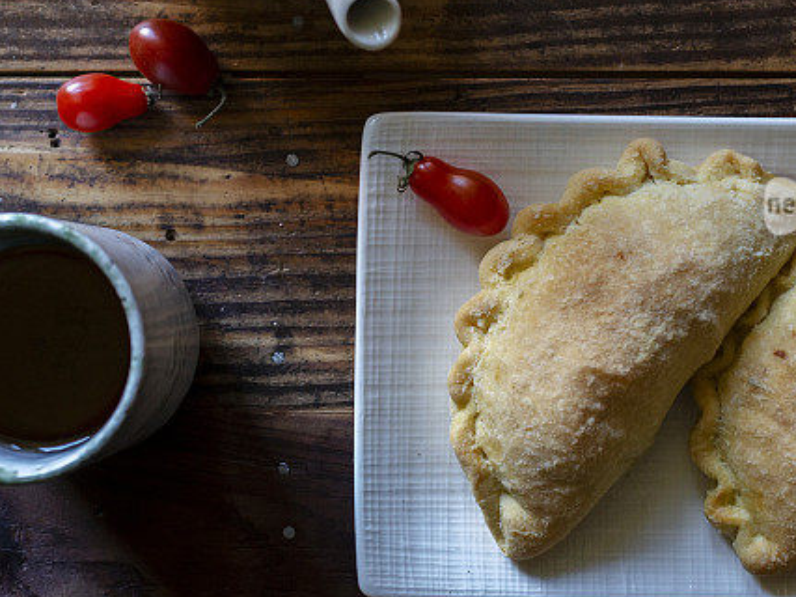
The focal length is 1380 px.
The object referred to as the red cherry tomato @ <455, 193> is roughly 5 cm long.
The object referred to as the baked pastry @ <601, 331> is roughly 14 cm long.
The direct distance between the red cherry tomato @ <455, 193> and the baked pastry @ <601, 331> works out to 7 cm.
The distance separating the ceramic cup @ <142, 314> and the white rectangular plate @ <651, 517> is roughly 18 cm.
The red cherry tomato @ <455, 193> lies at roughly 46 cm from the camera.
